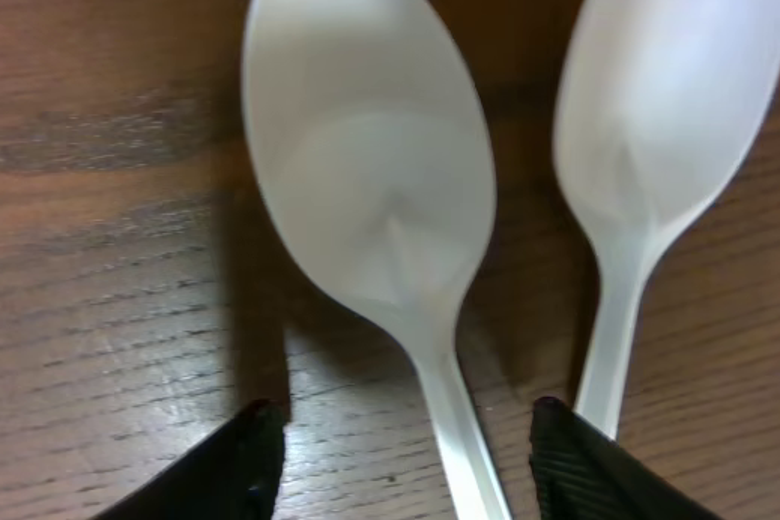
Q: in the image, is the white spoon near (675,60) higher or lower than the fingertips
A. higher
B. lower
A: A
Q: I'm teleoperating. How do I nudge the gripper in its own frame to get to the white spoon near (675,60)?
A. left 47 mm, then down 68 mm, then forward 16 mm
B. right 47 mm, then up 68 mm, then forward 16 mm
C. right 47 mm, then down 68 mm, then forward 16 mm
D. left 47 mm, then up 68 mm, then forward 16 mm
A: B
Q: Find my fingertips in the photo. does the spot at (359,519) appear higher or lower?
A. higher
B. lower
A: B
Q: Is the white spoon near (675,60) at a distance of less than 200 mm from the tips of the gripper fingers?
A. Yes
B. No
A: A
